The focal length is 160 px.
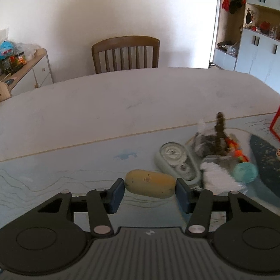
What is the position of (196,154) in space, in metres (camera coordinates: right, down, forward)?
(0.084, 0.021, 0.228)

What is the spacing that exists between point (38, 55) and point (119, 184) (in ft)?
3.594

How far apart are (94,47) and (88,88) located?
62.1 centimetres

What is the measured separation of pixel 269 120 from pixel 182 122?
0.242 meters

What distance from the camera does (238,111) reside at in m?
0.322

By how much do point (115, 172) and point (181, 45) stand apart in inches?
47.31

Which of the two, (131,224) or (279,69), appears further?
(279,69)

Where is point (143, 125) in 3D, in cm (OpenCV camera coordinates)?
(0.7, -2.6, 28.8)

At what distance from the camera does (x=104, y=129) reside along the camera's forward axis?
0.283 m

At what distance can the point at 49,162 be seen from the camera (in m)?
0.230

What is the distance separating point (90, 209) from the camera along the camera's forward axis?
78mm

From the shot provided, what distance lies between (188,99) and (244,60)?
94.45 inches

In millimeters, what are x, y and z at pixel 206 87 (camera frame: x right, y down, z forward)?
(182, -147, 402)

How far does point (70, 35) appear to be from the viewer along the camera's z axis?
0.825 metres

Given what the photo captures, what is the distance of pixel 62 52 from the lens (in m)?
0.891

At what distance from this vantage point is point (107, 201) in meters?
0.100

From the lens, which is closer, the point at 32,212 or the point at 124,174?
the point at 32,212

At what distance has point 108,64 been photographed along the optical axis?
3.208 ft

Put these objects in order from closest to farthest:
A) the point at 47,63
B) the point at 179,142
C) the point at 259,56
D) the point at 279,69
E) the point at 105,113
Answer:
the point at 179,142, the point at 105,113, the point at 47,63, the point at 279,69, the point at 259,56

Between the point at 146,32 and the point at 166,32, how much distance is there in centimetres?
14.7

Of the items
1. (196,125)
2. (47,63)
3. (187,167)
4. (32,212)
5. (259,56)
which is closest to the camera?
(32,212)

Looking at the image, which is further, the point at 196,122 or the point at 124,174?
the point at 196,122

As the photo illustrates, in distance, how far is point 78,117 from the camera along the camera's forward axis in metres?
0.312
